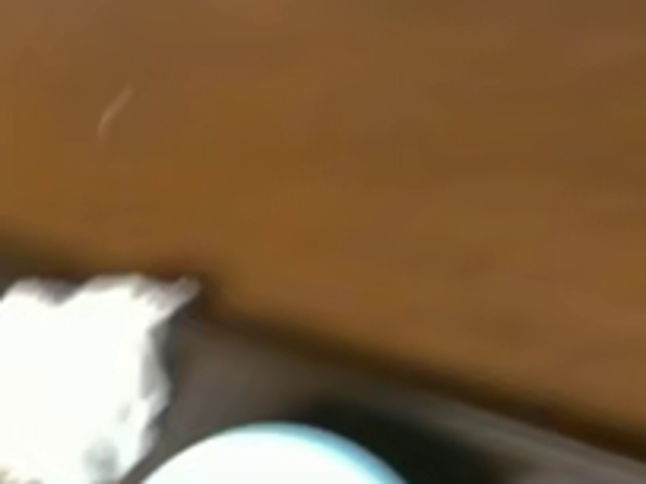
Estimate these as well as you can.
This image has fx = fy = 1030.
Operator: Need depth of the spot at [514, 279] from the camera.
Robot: Roughly 37.6 centimeters
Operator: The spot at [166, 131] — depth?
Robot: Roughly 45.1 centimeters
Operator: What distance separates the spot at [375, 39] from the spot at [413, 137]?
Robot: Roughly 4.8 centimeters
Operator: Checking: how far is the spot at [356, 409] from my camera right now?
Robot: Roughly 37.9 centimeters
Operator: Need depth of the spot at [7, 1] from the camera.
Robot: Roughly 51.5 centimeters
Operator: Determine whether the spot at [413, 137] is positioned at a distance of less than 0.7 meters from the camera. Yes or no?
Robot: Yes
